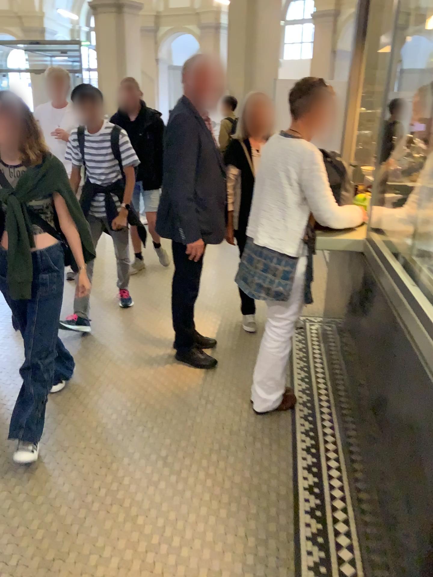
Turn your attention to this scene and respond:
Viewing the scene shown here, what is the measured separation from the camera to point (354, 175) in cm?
225

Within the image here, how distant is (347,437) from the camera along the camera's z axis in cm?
227

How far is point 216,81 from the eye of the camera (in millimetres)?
2553

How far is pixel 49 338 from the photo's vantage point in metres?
2.22

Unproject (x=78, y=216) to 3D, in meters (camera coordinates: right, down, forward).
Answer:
(-0.64, -0.33, 2.22)

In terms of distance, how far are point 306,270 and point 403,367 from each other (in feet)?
3.16

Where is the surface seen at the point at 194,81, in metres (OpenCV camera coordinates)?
(-0.12, -1.07, 2.51)

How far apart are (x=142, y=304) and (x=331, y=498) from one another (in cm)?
231

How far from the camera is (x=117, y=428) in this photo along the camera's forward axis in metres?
2.41

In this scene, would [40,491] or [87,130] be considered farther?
[87,130]

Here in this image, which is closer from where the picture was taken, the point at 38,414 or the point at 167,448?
the point at 38,414

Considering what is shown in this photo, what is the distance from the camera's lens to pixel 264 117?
310 centimetres

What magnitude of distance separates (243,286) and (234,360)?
90 centimetres

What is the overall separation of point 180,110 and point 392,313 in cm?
160

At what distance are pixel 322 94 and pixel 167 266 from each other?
286cm

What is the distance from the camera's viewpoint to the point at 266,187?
2143 millimetres

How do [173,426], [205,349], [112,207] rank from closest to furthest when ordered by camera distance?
1. [173,426]
2. [205,349]
3. [112,207]

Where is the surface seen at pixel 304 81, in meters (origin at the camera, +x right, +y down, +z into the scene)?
(0.37, -0.87, 2.04)

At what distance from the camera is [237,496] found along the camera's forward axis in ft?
6.57

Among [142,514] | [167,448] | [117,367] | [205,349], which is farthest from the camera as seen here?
[205,349]

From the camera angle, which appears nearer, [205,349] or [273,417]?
[273,417]

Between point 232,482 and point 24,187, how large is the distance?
1.55m

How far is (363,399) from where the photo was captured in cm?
182
